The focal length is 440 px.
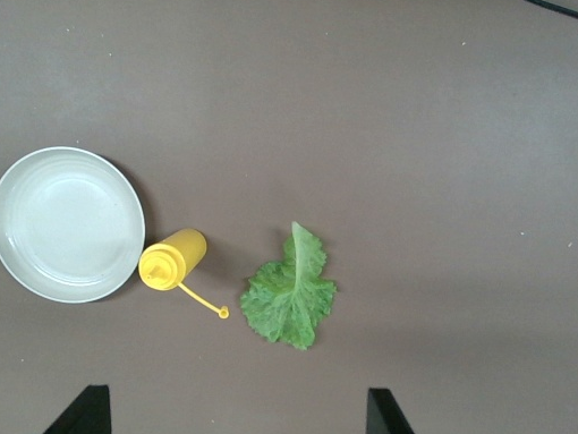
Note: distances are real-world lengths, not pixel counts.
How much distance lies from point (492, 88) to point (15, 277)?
0.65 metres

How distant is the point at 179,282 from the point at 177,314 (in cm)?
16.4

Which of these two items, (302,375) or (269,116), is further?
(302,375)

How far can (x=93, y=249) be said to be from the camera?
1.844 ft

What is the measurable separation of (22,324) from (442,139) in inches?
23.97

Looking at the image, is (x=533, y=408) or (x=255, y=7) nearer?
(x=255, y=7)

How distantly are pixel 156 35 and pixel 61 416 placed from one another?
51.3 cm

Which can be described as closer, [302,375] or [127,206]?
[127,206]

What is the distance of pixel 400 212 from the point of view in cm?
56.7

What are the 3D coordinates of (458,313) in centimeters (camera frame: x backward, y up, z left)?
(-58.2, -12.8, -22.4)

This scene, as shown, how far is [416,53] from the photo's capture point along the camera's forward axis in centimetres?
54.7

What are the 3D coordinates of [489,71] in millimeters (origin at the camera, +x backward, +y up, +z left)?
(-550, 176, -243)

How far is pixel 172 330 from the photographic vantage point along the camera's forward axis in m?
0.58

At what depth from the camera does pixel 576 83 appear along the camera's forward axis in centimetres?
55.3

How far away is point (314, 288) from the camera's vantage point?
0.56 m

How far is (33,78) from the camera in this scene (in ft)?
1.78

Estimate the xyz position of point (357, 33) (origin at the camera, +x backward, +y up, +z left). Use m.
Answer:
(-0.543, 0.222, -0.082)

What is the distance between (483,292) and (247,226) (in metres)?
0.32

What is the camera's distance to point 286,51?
544mm

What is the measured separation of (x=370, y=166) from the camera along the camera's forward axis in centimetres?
56.1

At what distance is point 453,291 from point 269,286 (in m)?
0.24
